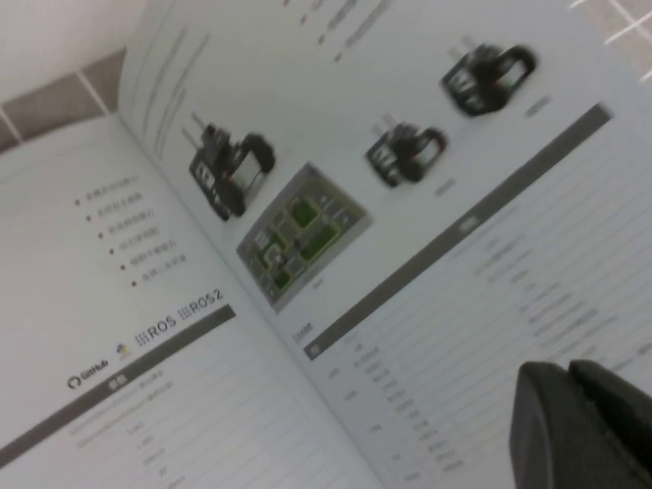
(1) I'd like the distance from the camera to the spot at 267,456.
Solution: 30.7 cm
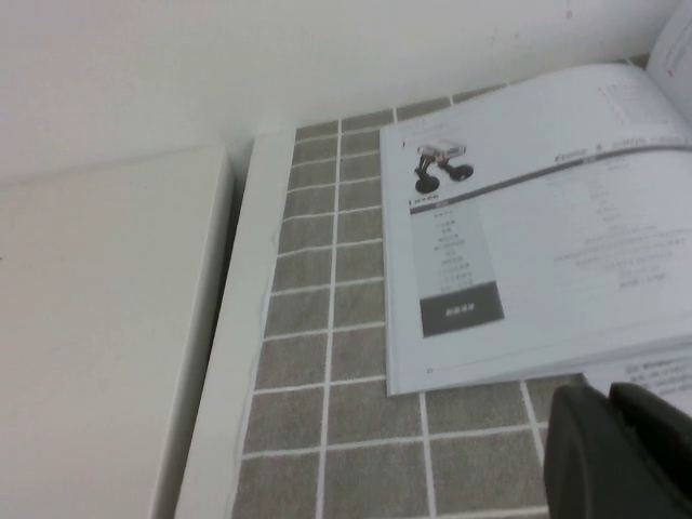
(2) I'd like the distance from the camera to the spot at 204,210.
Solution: 53.7 cm
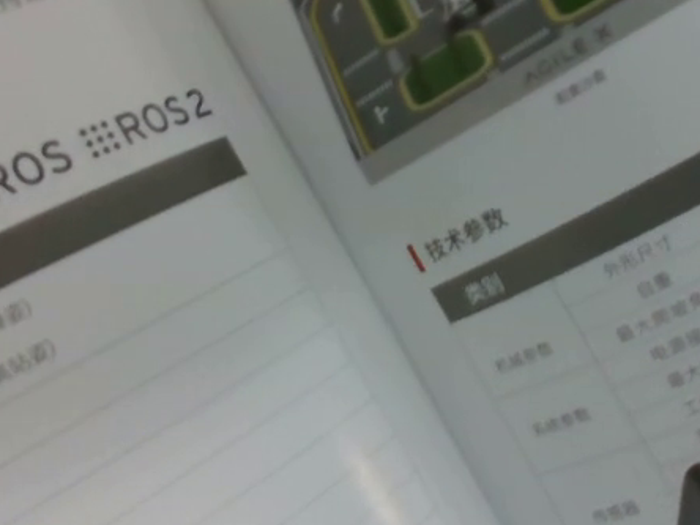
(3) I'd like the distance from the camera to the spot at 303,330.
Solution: 18.8 cm
